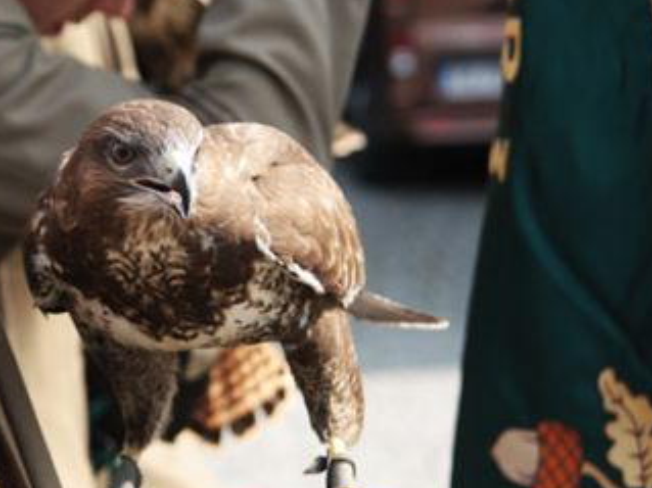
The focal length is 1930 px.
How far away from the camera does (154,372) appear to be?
5.84 ft

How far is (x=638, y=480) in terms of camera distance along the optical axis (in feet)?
7.12

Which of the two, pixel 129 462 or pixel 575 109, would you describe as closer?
pixel 129 462

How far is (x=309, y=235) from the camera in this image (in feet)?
5.56

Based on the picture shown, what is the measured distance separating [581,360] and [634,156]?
0.24 metres

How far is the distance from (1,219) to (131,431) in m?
0.57

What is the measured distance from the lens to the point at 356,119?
14142 mm

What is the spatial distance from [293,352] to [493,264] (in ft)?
1.80

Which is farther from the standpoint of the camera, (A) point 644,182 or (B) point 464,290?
(B) point 464,290

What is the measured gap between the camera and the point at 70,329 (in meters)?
2.49

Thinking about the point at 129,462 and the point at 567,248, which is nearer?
the point at 129,462

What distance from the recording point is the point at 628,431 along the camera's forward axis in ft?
7.14

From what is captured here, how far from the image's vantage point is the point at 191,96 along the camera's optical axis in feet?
7.31

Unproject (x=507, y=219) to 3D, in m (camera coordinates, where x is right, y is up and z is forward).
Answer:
(0.21, 0.03, 2.23)

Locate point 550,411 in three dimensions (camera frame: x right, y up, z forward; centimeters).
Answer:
(25, -19, 221)

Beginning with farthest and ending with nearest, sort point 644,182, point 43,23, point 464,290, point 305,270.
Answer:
point 464,290 → point 43,23 → point 644,182 → point 305,270

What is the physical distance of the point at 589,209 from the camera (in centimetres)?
217

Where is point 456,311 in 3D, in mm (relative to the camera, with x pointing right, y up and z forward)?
(600, -310, 9002)

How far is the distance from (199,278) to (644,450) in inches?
29.0

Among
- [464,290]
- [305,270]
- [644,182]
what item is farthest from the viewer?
[464,290]

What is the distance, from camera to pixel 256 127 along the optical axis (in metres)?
1.78

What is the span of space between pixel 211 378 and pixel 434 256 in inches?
327

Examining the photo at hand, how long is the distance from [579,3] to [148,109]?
694 mm
